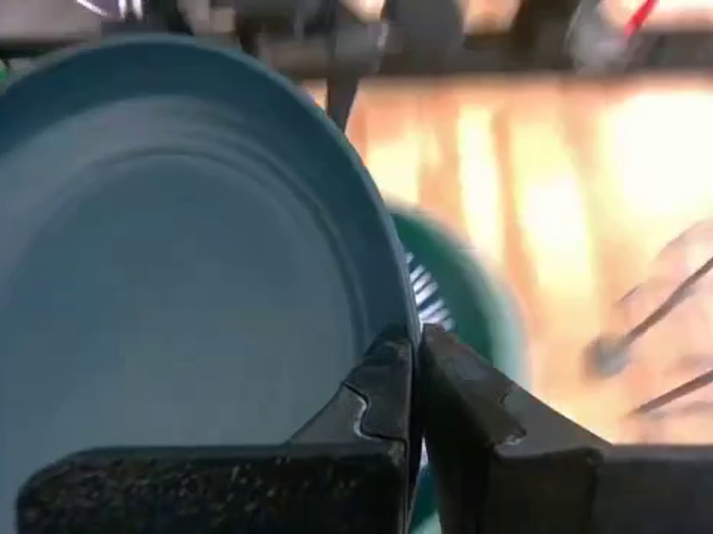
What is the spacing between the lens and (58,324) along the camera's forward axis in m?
0.153

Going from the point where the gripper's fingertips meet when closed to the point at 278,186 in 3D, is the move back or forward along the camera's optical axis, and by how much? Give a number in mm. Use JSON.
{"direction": "forward", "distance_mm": 30}

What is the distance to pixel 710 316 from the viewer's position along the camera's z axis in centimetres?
32.6

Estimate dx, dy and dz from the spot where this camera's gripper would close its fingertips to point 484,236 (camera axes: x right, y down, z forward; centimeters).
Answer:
(8.6, -4.2, 27.3)

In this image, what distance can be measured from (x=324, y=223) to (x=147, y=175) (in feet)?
0.193

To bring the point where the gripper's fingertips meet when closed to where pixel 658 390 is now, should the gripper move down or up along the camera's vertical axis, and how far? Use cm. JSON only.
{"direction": "down", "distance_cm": 6.3}

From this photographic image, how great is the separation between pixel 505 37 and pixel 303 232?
17.45 inches

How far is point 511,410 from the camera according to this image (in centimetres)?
6.6

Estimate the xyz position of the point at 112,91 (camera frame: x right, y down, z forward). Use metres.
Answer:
(-0.073, -0.053, 0.148)

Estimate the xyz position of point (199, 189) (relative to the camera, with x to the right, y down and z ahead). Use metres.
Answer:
(-0.046, -0.023, 0.146)

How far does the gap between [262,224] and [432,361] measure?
74 millimetres

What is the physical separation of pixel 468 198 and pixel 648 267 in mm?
148

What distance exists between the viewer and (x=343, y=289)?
0.133 m

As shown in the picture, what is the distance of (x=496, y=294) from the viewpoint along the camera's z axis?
332mm

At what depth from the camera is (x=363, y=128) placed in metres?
0.460

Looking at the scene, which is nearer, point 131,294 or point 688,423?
point 131,294

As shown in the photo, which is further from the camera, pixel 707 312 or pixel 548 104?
pixel 548 104

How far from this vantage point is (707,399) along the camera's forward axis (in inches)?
11.68

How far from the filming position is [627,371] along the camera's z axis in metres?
0.312

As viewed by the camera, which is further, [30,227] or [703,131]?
[703,131]

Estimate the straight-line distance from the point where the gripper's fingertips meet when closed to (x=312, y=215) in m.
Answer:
0.051

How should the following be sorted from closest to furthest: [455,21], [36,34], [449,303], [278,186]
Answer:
1. [278,186]
2. [455,21]
3. [449,303]
4. [36,34]

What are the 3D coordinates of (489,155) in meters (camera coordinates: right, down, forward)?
(0.119, -0.101, 0.427)

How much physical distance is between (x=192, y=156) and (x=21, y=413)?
0.304 feet

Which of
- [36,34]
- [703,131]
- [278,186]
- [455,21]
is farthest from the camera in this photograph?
[36,34]

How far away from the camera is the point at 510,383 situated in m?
0.075
